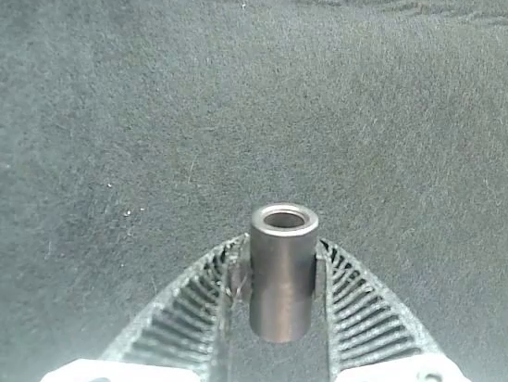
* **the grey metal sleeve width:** 1.9cm
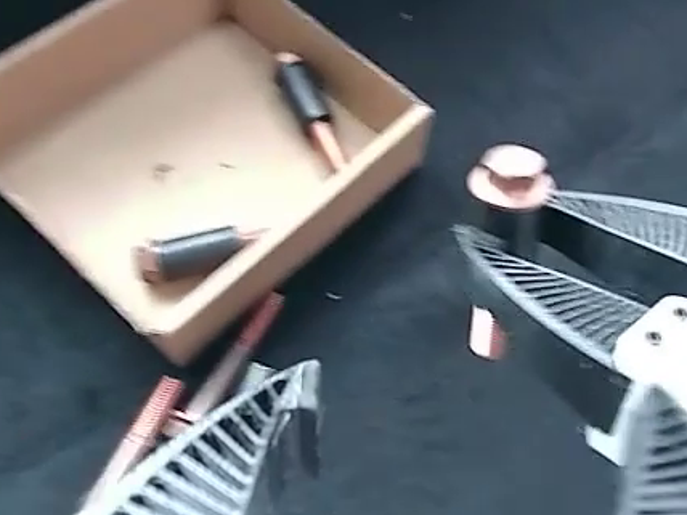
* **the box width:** 15.3cm
